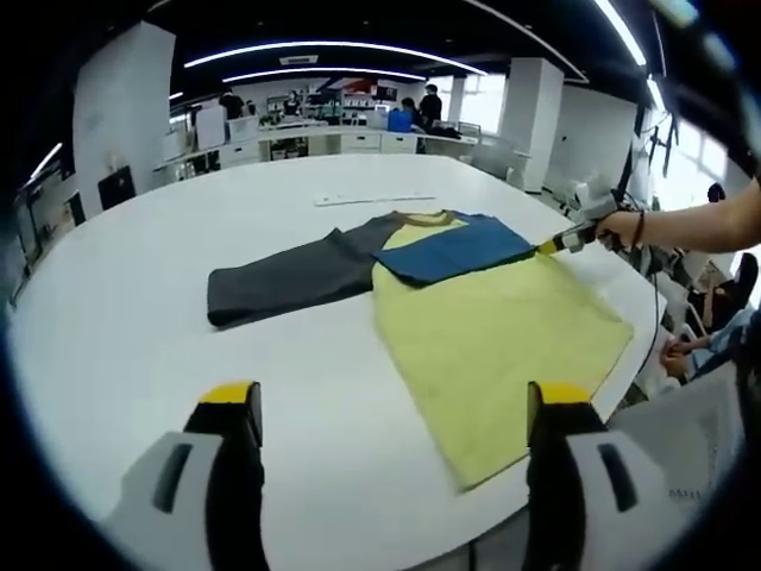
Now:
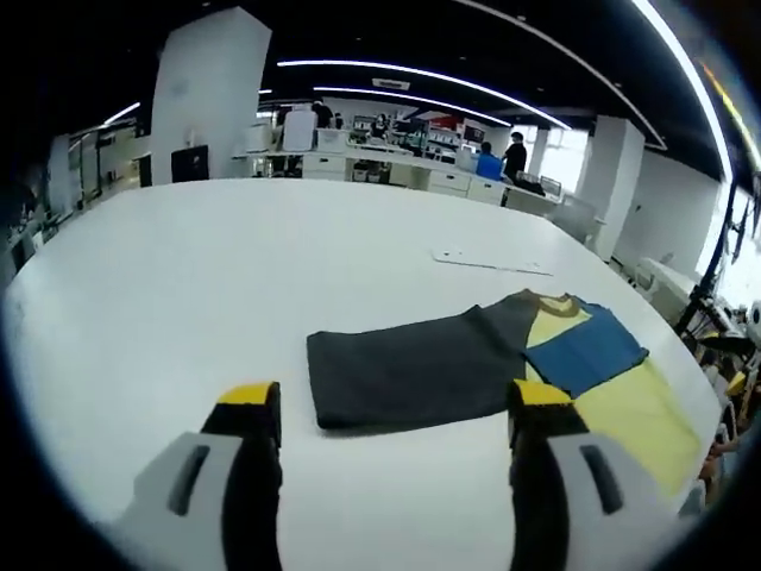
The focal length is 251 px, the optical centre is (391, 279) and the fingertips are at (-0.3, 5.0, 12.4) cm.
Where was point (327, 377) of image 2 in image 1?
[219, 295]
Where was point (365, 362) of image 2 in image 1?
[246, 280]
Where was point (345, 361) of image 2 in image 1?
[233, 283]
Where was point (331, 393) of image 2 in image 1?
[220, 303]
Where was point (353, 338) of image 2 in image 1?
[240, 269]
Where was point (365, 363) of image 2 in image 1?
[246, 281]
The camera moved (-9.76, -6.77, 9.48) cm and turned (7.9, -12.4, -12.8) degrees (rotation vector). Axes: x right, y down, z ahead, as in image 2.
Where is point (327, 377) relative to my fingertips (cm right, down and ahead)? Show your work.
Same point in image 1: (219, 295)
Lens distortion: too large to triangulate
Estimated depth ≈ 19.9 cm
Right of the camera ≈ -5.5 cm
Down from the camera ≈ 8.4 cm
Offset = (right, down, depth) − fingertips = (-5.5, 8.4, 19.9) − (-0.3, 5.0, 12.4) = (-5.2, 3.4, 7.5) cm
Is that point where the fingertips would close? no
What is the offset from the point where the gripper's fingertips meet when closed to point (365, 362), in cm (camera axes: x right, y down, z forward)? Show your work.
Same point in image 1: (246, 280)
Lens distortion: too large to triangulate
Estimated depth ≈ 22.3 cm
Right of the camera ≈ -2.4 cm
Down from the camera ≈ 7.6 cm
Offset = (right, down, depth) − fingertips = (-2.4, 7.6, 22.3) − (-0.3, 5.0, 12.4) = (-2.1, 2.6, 9.9) cm
Is that point where the fingertips would close? no
